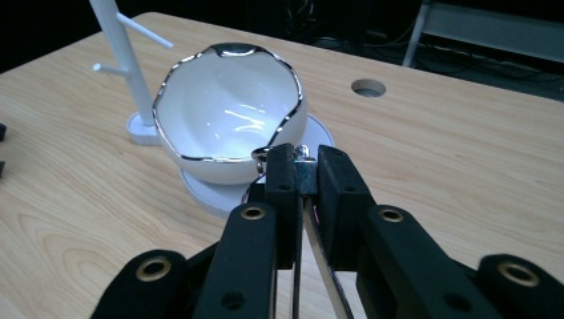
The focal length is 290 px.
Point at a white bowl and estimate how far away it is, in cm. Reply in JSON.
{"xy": [229, 108], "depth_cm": 31.1}
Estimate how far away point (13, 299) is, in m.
0.226
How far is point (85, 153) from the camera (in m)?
0.338
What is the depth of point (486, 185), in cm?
28.9
